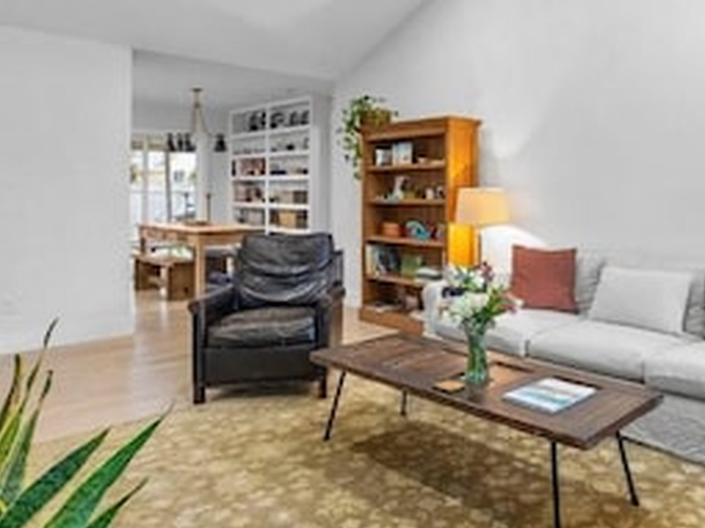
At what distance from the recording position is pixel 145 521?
2691 mm

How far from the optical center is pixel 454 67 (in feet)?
17.4

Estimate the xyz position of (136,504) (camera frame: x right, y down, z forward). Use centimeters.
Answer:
(-75, 87, 284)

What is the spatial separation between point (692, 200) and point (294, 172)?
5135 millimetres

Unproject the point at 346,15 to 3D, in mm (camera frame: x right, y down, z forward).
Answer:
(-5, -2110, 5510)

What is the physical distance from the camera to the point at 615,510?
243cm

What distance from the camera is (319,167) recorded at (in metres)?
7.49

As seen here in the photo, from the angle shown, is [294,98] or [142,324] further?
[294,98]

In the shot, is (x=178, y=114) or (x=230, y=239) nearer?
(x=230, y=239)

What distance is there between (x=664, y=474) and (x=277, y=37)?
4.48 metres

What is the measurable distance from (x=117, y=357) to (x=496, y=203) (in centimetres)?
285

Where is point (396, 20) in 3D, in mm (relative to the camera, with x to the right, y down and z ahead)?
(426, -2175, 5732)

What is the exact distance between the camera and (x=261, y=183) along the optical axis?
28.7ft

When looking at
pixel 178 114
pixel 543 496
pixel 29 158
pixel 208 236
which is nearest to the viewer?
pixel 543 496

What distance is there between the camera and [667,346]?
316cm

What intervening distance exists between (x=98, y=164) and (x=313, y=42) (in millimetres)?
1972

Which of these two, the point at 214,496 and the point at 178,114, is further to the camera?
the point at 178,114

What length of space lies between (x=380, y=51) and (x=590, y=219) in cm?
276

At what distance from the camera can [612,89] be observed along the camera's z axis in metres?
4.09

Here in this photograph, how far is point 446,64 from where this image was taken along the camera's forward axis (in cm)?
536

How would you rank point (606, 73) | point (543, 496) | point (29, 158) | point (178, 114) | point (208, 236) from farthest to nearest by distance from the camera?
1. point (178, 114)
2. point (208, 236)
3. point (29, 158)
4. point (606, 73)
5. point (543, 496)

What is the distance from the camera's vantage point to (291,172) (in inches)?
318

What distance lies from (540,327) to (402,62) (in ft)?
10.1
